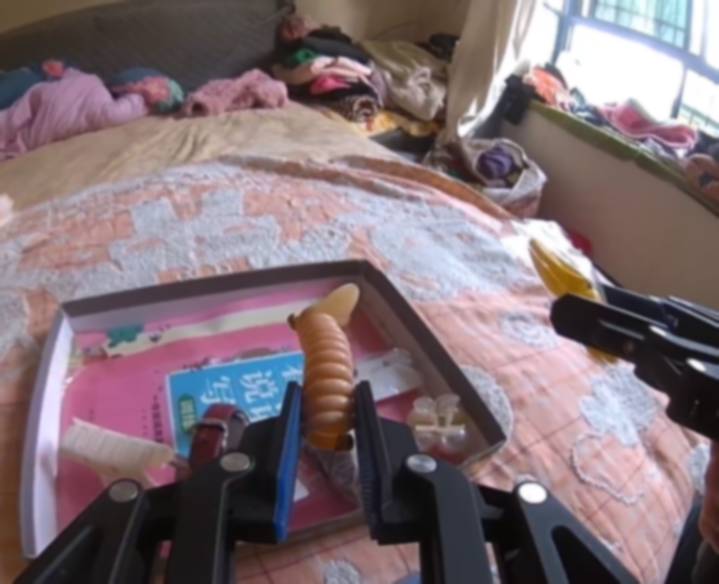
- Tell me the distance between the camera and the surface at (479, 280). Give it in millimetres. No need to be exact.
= 443
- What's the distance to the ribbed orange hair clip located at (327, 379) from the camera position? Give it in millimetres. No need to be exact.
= 115
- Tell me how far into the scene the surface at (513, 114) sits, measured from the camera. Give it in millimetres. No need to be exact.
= 1664
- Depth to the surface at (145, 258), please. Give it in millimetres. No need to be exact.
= 371
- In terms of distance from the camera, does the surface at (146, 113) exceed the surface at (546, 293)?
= yes
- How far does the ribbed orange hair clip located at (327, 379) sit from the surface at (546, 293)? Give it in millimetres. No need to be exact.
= 411
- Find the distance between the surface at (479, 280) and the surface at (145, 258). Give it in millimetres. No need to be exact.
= 406
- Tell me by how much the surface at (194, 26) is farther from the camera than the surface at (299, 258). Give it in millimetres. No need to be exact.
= 927
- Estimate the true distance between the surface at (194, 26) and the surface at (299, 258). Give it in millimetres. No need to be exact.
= 1772
